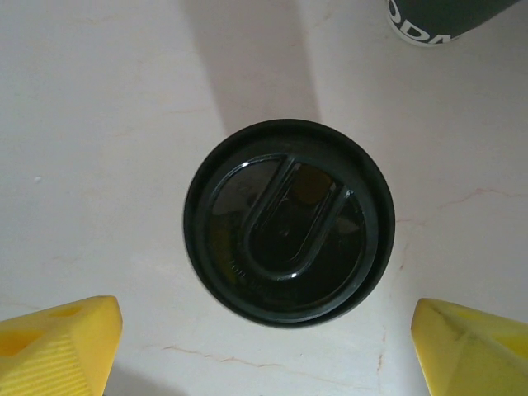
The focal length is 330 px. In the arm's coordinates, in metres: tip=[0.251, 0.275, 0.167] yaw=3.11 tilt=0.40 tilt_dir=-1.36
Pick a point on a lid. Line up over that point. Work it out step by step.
Lid: pixel (288, 222)
Spot straight below the gripper: (274, 279)
Gap right in the image ≈ 0.004 m
Gap up in the image ≈ 0.021 m
Image right, in the arm's axes = (cos(yaw), sin(yaw)) = (cos(3.11), sin(3.11)) = (-1.000, 0.032)
Image up, in the arm's axes = (-sin(yaw), cos(yaw)) = (-0.032, -1.000)
Move = gap right × image right + gap up × image up = 0.004 × (-1.000, 0.032) + 0.021 × (-0.032, -1.000) = (-0.005, -0.021) m
New position = tip + move = (0.251, 0.275) + (-0.005, -0.021) = (0.246, 0.254) m
Distance to move = √((-0.005)² + (-0.021)²) = 0.022 m
Lined up before moving (within 0.02 m)? 0.022 ≥ 0.02, so no
